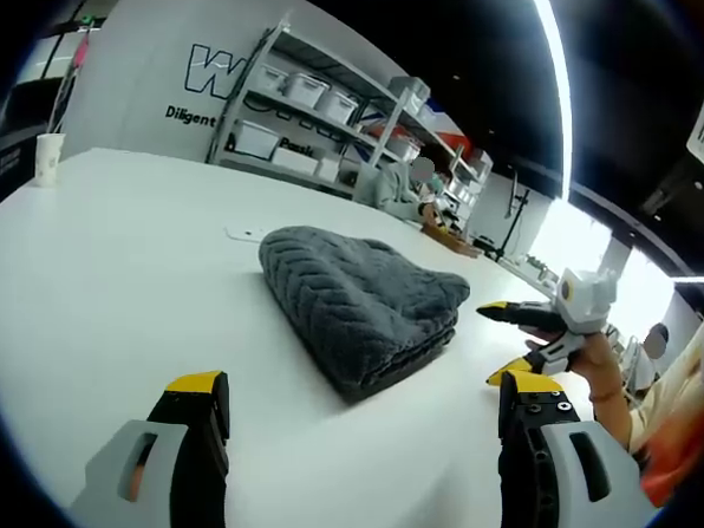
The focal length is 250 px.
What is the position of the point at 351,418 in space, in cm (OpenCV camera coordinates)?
(-0.1, 10.3, 14.5)

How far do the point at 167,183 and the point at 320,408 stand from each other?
0.509 metres

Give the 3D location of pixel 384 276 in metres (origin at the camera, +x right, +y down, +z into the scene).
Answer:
(0.033, 0.013, 0.257)

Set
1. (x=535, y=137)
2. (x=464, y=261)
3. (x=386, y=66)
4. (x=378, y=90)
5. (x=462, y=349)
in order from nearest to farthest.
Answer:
(x=462, y=349)
(x=464, y=261)
(x=378, y=90)
(x=386, y=66)
(x=535, y=137)

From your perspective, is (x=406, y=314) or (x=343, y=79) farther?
(x=343, y=79)

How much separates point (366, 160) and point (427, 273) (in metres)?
3.199

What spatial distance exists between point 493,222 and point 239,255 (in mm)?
6386

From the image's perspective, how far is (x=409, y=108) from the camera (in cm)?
247.5

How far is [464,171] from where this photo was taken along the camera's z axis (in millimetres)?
4047

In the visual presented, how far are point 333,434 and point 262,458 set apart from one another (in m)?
0.049

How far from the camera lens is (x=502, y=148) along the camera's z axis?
4084 millimetres

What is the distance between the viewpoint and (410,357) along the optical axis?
0.196 metres

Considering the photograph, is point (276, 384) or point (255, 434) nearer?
point (255, 434)

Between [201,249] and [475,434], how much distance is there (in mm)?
335

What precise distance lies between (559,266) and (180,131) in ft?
22.423

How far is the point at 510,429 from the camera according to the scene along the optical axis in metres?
0.065

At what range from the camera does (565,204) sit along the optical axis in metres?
4.122

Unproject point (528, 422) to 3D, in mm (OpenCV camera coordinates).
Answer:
(61, 56, 58)

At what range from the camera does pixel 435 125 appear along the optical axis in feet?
12.411

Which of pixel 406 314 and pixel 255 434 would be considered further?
pixel 406 314

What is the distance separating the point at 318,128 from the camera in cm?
254.4

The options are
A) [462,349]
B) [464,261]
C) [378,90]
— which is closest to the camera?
[462,349]

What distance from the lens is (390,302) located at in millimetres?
229
